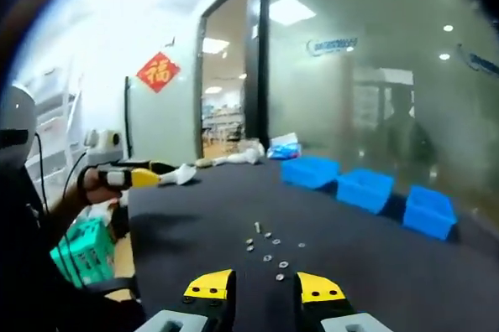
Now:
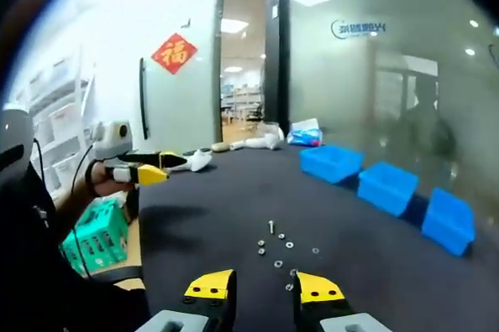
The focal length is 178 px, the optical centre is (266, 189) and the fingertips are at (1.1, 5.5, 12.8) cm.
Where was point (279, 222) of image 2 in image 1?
[265, 223]
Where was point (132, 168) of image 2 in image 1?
[126, 171]
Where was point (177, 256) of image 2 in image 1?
[170, 259]
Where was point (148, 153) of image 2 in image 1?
[138, 162]
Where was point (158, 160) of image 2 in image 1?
[148, 167]
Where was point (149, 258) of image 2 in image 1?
[142, 263]
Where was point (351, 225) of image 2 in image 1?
[333, 223]
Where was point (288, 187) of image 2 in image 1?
[271, 194]
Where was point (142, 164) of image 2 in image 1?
[135, 168]
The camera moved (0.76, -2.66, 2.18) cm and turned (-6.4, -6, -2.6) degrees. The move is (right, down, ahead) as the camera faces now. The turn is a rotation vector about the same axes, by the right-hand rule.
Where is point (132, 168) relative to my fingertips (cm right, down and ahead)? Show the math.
Same point in image 1: (126, 171)
Lens distortion: too large to triangulate
Estimated depth ≈ 18.9 cm
Right of the camera ≈ -18.2 cm
Down from the camera ≈ -2.8 cm
Offset = (right, down, depth) - fingertips = (-18.2, -2.8, 18.9) - (1.1, 5.5, 12.8) = (-19.3, -8.3, 6.1) cm
Would the fingertips close on that exact spot? no
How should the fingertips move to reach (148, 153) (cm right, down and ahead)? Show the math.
Same point in image 1: (138, 162)
Lens distortion: too large to triangulate
Estimated depth ≈ 24.6 cm
Right of the camera ≈ -19.8 cm
Down from the camera ≈ -5.9 cm
Offset = (right, down, depth) - fingertips = (-19.8, -5.9, 24.6) - (1.1, 5.5, 12.8) = (-20.9, -11.4, 11.8) cm
Would the fingertips close on that exact spot? no
